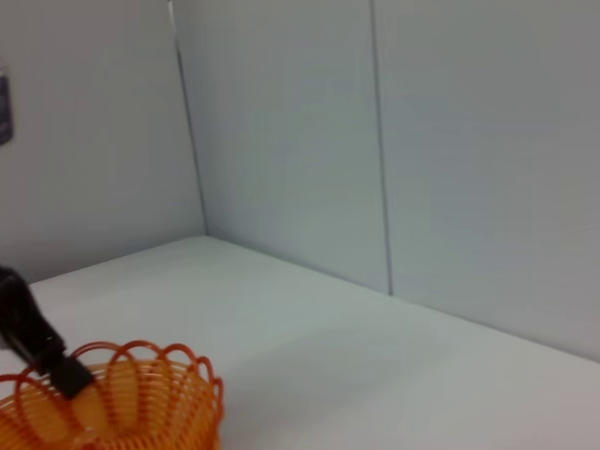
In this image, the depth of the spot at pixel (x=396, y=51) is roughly 0.515 meters.
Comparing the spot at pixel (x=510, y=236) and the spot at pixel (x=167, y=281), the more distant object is the spot at pixel (x=167, y=281).
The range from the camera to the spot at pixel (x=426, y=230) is 0.544 meters.
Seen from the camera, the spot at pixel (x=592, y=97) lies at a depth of 0.390 meters.
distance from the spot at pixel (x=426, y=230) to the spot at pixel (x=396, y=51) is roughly 0.157 meters
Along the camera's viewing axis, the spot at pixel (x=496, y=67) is 0.440 meters out.
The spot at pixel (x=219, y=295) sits 0.670 meters from the camera.
